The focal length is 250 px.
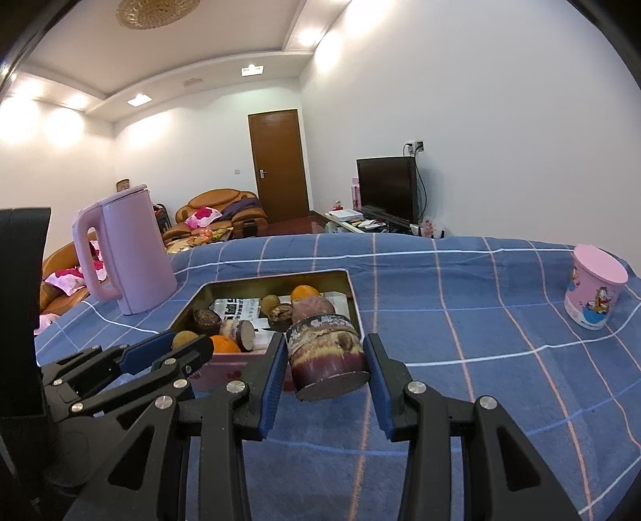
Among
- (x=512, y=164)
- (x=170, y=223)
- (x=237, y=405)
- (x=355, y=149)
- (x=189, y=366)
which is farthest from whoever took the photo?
(x=170, y=223)

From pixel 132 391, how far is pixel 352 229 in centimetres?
185.9

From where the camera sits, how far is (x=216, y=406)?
0.065 metres

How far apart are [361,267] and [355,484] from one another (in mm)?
275

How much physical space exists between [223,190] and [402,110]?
10.137 ft

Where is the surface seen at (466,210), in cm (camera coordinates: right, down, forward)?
(81.5, -37.3, 119.0)

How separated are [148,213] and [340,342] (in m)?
0.428

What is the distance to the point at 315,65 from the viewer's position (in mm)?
2592

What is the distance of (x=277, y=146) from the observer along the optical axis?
3.845 meters

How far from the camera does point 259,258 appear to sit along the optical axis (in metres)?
0.392

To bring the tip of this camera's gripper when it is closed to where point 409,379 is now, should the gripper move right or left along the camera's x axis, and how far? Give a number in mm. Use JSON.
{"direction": "right", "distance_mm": 31}

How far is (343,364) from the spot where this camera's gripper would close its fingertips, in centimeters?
3.9

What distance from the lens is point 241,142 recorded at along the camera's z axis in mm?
3612

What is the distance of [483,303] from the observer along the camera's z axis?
0.276 meters

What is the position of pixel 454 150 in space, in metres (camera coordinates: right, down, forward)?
(0.754, -0.721, 1.134)

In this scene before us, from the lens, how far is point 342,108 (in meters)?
2.293

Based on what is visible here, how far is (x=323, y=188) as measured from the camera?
11.954 ft

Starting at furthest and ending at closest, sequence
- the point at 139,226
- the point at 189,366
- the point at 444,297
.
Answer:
the point at 139,226 → the point at 444,297 → the point at 189,366

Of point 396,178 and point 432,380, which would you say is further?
point 396,178

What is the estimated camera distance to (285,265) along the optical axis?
37.4cm

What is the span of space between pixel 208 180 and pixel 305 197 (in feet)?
5.846

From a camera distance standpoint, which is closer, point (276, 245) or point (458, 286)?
point (458, 286)

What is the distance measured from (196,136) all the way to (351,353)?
456.3cm

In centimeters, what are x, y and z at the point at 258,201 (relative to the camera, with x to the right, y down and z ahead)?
(-97.4, -112.6, 349.1)

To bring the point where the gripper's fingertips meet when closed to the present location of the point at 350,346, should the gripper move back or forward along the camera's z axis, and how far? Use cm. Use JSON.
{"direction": "back", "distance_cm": 3.2}

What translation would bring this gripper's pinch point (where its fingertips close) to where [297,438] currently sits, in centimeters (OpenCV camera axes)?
(-2.1, 8.4, 2.5)

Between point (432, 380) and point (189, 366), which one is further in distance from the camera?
point (432, 380)
